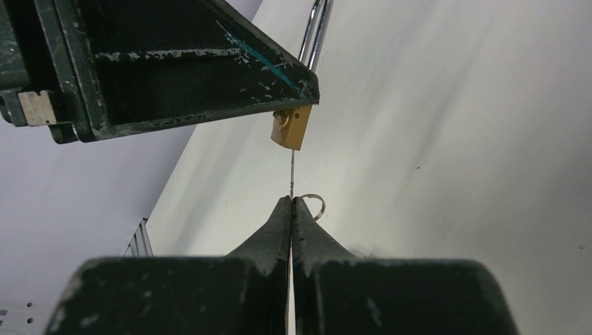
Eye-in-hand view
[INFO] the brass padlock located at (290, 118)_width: 1.4 cm.
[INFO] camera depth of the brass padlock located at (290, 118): 13.3 cm.
